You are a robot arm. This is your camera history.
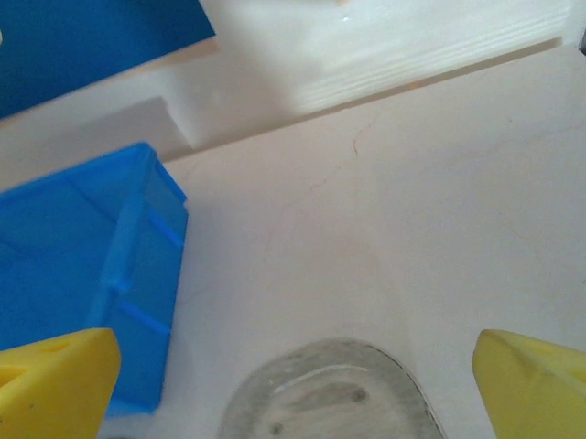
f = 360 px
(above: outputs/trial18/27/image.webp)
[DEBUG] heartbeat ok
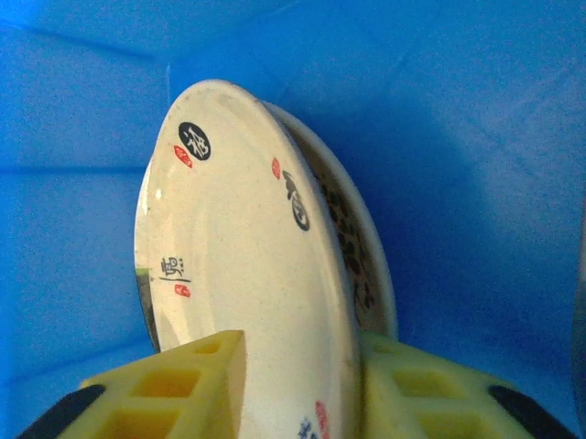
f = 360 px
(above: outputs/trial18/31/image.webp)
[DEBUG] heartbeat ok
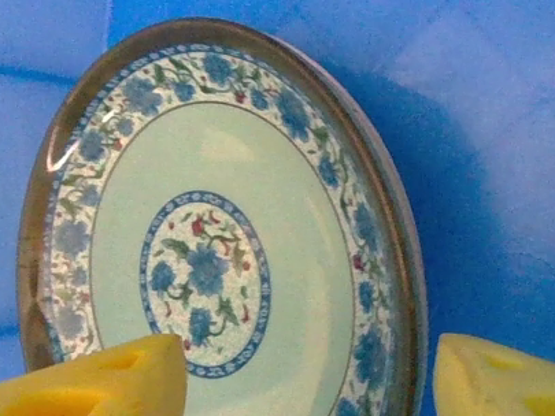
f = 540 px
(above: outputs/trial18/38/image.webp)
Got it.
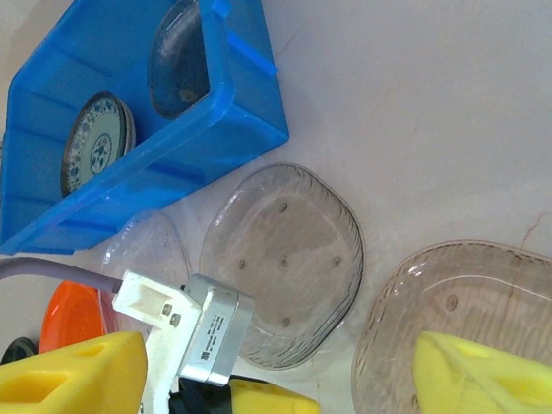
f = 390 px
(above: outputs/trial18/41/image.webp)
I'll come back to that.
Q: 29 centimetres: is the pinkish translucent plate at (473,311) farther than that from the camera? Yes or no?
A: No
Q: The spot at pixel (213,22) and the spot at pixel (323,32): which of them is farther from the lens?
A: spot at pixel (323,32)
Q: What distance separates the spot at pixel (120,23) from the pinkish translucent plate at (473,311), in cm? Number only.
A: 45.3
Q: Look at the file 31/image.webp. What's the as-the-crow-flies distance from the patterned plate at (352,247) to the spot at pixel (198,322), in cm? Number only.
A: 10.4
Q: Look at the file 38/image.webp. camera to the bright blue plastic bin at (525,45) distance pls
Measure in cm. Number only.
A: 12.1
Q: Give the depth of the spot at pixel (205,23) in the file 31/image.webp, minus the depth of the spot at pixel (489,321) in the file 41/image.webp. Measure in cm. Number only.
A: -6.5
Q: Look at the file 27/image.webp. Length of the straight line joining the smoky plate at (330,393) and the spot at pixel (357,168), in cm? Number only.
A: 21.7
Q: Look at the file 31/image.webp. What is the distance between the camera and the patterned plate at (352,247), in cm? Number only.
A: 9.4
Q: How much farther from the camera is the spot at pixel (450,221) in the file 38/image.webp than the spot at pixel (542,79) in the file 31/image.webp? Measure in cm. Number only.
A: 5.5
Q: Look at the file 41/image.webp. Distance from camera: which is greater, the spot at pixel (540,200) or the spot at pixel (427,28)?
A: spot at pixel (427,28)
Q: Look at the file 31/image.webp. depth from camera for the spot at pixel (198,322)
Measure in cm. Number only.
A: 16.8
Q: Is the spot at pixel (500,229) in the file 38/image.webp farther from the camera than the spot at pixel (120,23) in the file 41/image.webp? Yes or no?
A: No
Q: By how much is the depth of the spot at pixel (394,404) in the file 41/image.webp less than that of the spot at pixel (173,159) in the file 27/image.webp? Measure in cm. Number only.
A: 27.8
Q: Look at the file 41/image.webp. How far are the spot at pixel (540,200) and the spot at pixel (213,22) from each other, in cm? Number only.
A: 23.0
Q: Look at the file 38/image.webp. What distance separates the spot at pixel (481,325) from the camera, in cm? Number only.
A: 13.0
